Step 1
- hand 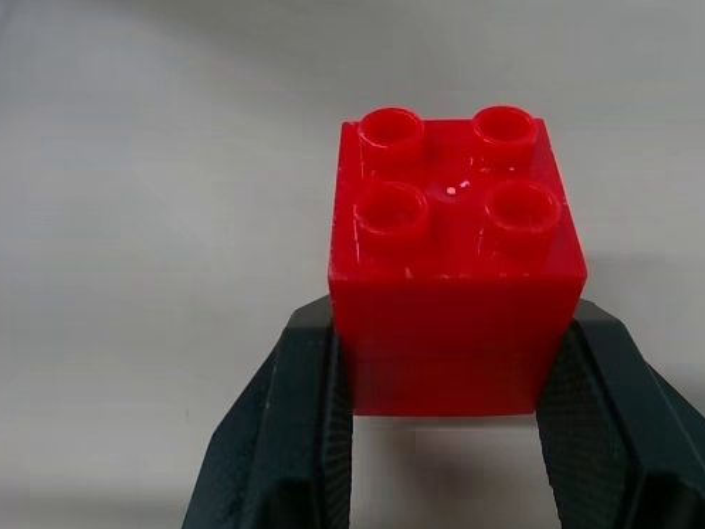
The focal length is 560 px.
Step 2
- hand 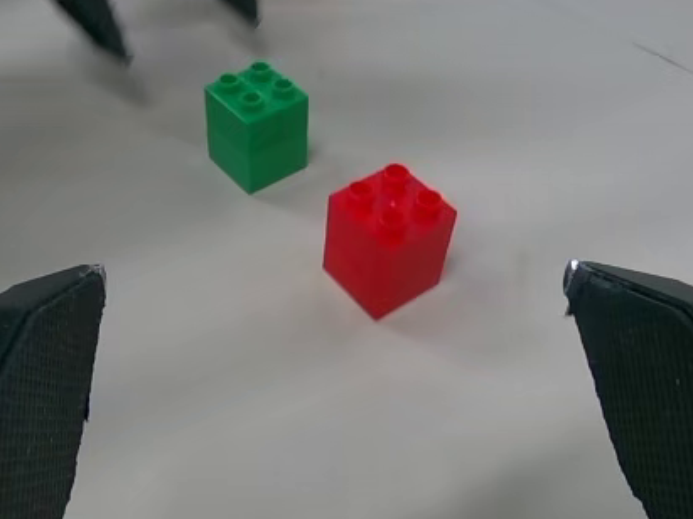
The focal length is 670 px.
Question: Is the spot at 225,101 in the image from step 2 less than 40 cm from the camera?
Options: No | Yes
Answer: Yes

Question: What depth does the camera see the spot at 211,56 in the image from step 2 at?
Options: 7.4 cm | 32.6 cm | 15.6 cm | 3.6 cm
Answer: 32.6 cm

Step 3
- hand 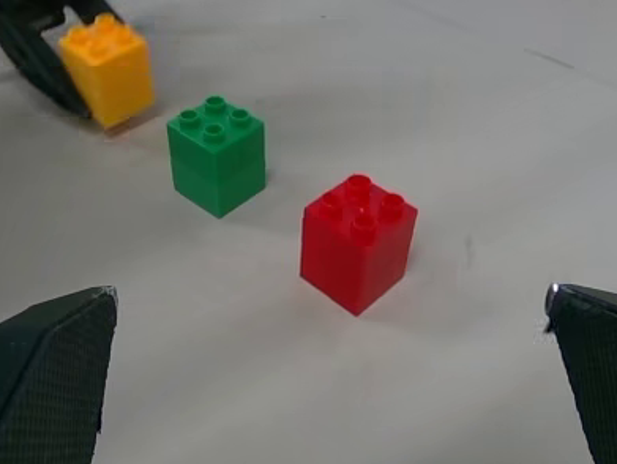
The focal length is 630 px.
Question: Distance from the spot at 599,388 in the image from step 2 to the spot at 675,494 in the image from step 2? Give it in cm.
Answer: 1.8 cm.

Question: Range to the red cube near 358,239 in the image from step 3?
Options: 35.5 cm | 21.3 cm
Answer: 21.3 cm

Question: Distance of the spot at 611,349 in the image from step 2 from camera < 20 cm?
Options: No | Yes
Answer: Yes

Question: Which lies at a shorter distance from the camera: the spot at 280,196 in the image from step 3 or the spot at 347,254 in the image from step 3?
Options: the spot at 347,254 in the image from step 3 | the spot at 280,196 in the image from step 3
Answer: the spot at 347,254 in the image from step 3

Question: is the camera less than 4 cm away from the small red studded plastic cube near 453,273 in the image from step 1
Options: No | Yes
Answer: No

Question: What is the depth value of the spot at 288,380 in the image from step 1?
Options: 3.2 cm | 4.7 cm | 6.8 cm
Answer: 6.8 cm

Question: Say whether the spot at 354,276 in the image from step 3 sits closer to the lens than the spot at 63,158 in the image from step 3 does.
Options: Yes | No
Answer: Yes

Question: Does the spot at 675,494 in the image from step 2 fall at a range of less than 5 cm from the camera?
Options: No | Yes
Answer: No

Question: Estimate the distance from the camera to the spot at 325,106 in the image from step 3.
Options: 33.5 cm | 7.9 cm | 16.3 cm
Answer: 33.5 cm

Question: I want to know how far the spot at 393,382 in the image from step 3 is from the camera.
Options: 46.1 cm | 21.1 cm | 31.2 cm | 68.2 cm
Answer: 21.1 cm

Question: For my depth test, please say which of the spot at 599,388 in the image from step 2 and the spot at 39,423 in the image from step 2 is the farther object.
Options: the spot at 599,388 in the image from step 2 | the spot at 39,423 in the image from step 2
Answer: the spot at 599,388 in the image from step 2

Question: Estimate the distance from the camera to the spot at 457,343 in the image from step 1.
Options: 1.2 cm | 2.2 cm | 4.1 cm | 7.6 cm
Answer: 7.6 cm

